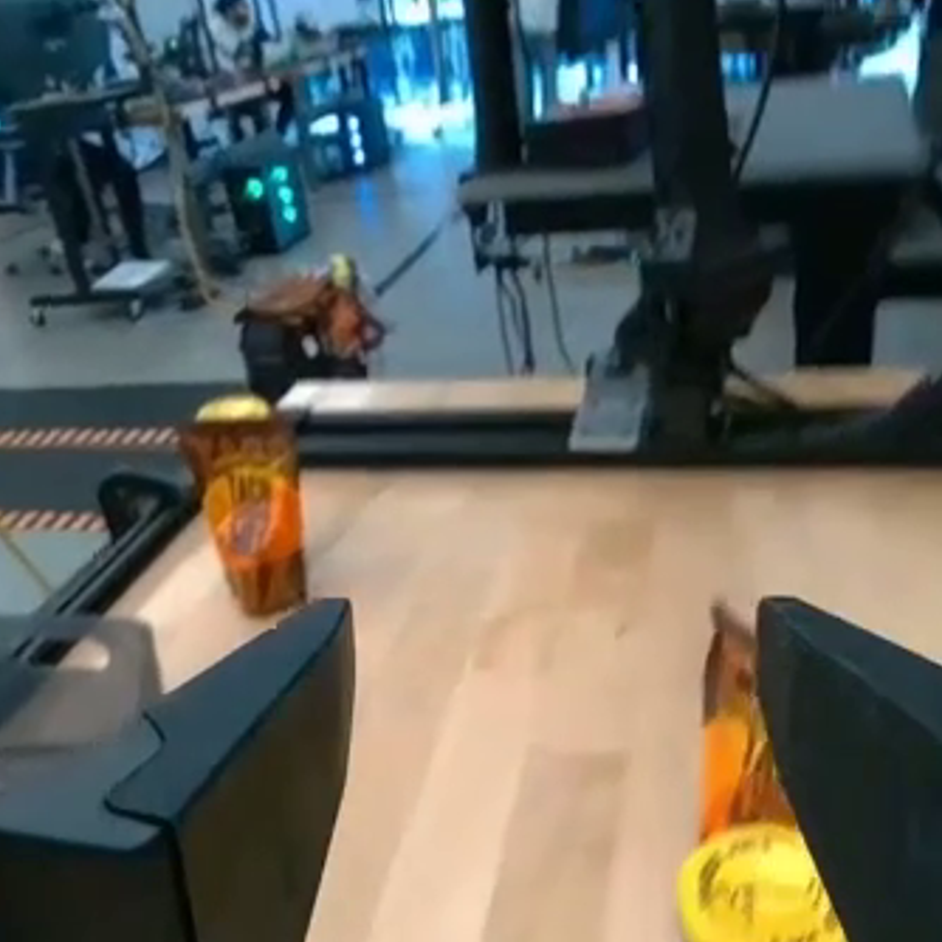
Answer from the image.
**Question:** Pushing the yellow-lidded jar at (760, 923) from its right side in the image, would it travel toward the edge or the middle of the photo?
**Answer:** The middle.

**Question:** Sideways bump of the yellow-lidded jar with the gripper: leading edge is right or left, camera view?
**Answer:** Right.

